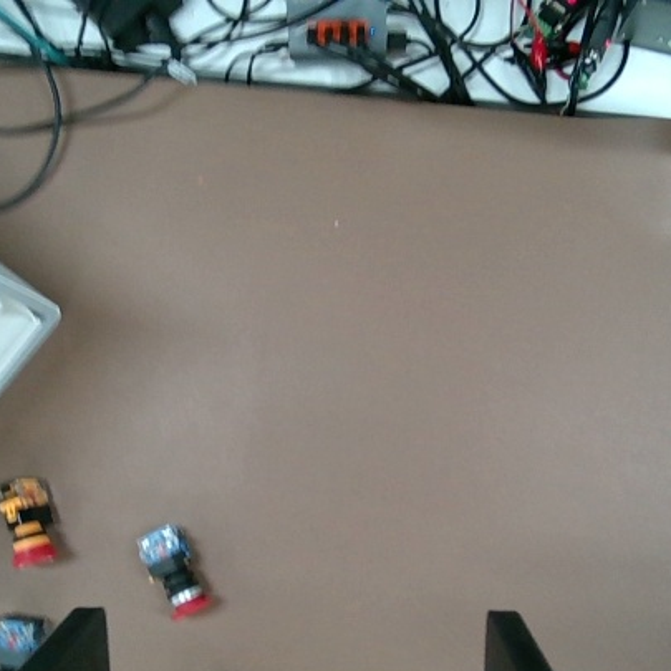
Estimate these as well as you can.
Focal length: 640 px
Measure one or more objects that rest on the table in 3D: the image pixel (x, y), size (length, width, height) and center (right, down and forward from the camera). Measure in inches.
1. small toy figure: [166, 554]; [3.1, 1.6, 1.1]; [-5.6, 8.2, 21.8] in

